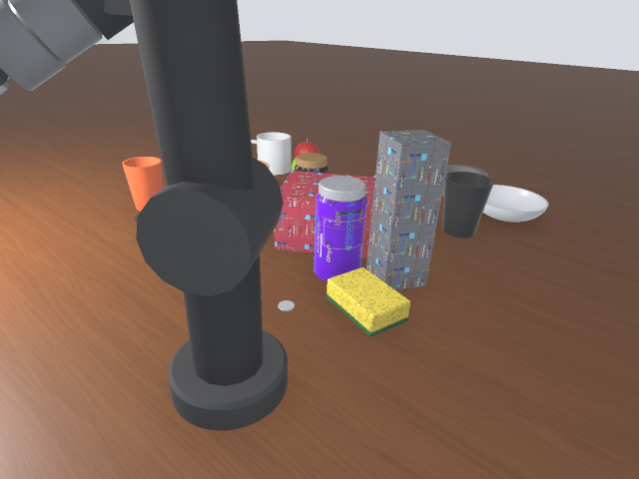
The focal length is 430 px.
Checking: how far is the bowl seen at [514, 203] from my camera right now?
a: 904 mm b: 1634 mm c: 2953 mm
a

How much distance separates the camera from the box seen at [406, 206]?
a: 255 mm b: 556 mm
b

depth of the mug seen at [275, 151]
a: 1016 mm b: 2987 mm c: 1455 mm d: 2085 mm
a

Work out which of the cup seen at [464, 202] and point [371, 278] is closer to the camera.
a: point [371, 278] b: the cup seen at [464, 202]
a

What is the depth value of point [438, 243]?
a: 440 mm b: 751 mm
b

